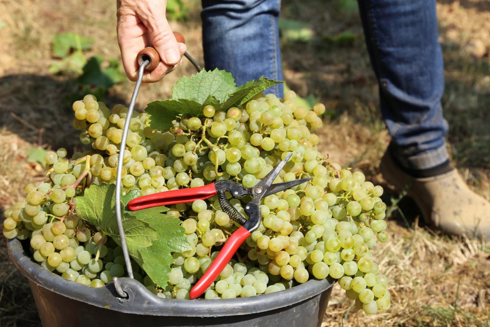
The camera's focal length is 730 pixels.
Input: what depth is the shear spring at
1: 818 mm
2: 1285 mm
Output: 1: 818 mm
Input: what is distance of the bucket rim to the camera
1: 2984 mm
2: 1478 mm
3: 732 mm
4: 6024 mm
Output: 3: 732 mm
Input: Estimate the distance from the camera to the pruning shears.
1: 290 mm
2: 487 mm
3: 818 mm
4: 1375 mm
Output: 3: 818 mm
Input: The metal bucket handle at pixel (119, 171) is how far from the camera?
1: 501 mm
2: 752 mm
3: 1128 mm
4: 1694 mm
Output: 2: 752 mm
Input: How distant is the pruning shears at pixel (227, 208) from the metal bucket handle at pixel (119, 171)?
1: 136 mm
2: 1017 mm
3: 520 mm
4: 266 mm
Output: 1: 136 mm
Input: Guess how far the spot at pixel (163, 250) is from the lens.
1: 384 mm
2: 1554 mm
3: 773 mm
4: 191 mm
Output: 3: 773 mm
